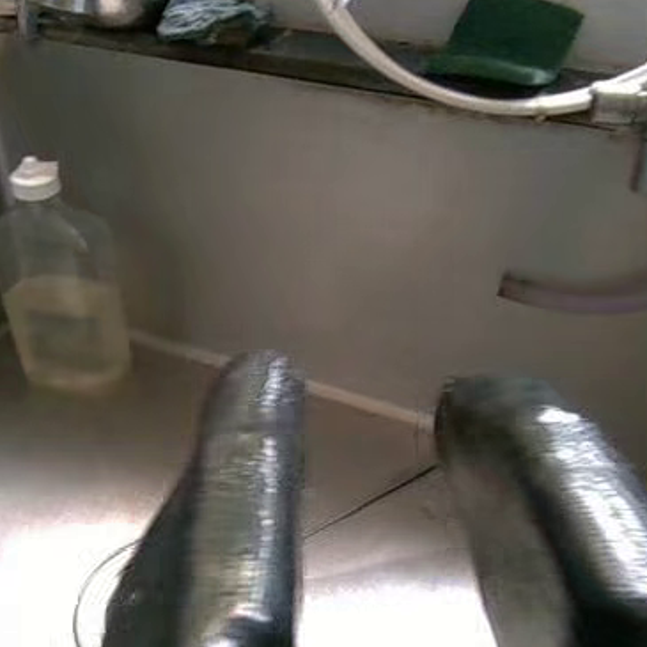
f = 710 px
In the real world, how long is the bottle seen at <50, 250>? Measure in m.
Roughly 0.166 meters
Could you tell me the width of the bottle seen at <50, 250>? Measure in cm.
Roughly 8.0 centimeters
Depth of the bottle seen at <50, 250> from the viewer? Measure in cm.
Roughly 46.2 centimeters
